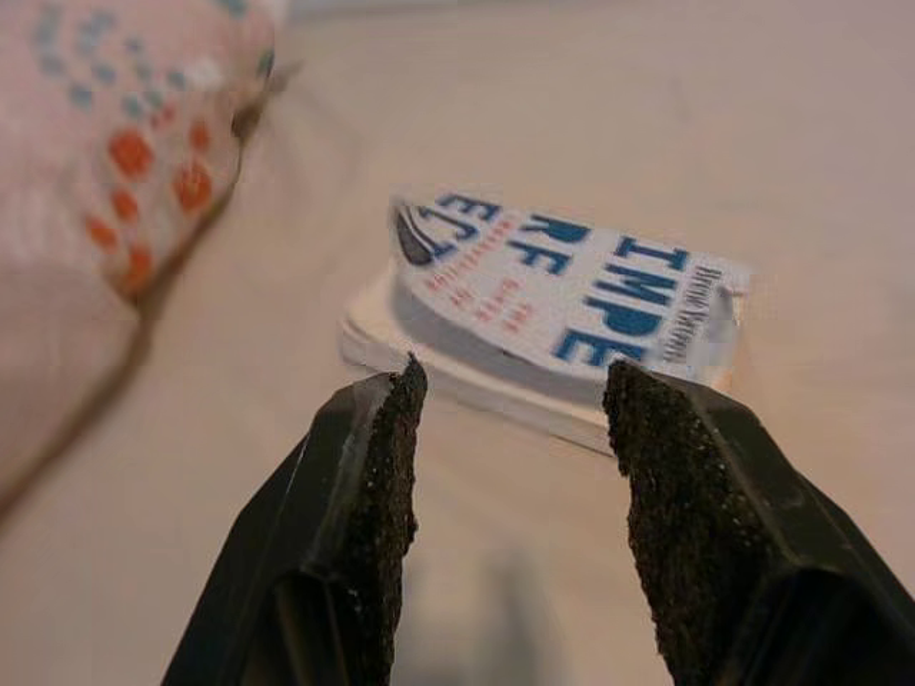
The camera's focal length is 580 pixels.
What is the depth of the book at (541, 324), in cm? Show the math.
True size ≈ 20.4 cm
Opposite edges: (374, 282), (729, 371)
Size in the image = √((729 - 374)² + (371 - 282)²) = 366 px
Distance from the camera = focal length · true size / size in the image = 580 · 20.4 / 366 = 32.3 cm
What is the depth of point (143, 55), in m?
0.399
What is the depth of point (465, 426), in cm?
28.5
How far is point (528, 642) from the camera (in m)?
0.209
